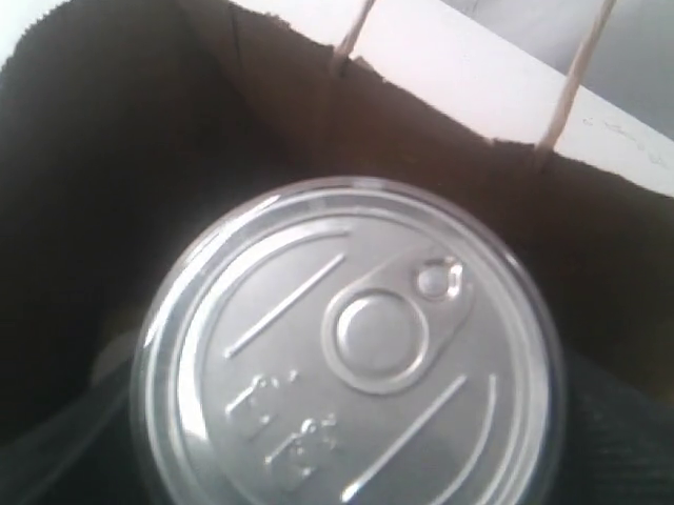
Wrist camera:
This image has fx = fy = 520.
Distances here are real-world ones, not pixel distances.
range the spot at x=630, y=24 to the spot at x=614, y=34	1.9 centimetres
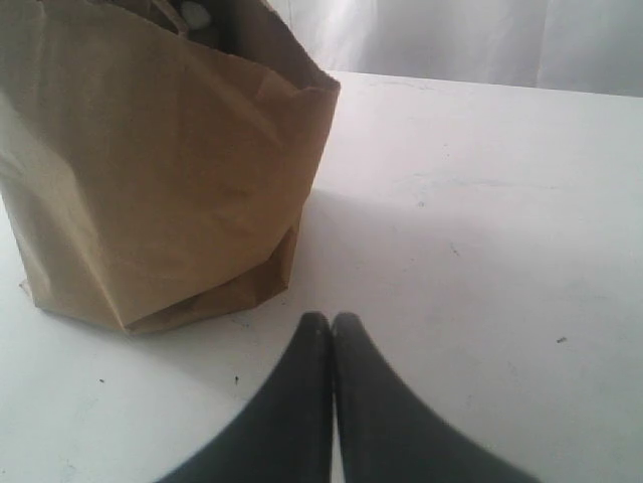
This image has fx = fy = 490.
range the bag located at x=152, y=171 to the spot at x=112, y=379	15.1 centimetres
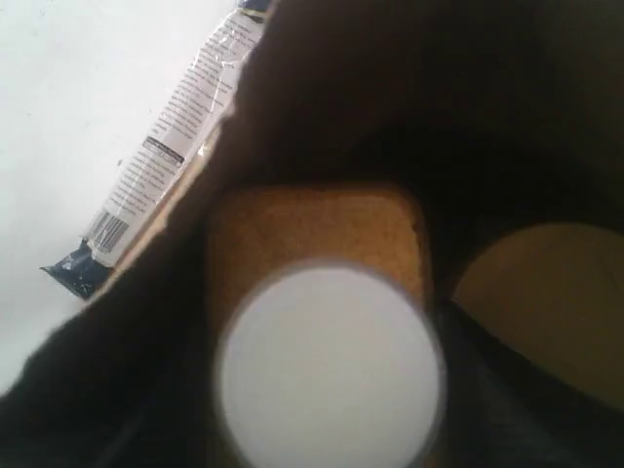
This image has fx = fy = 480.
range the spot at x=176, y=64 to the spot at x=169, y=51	1.3 centimetres
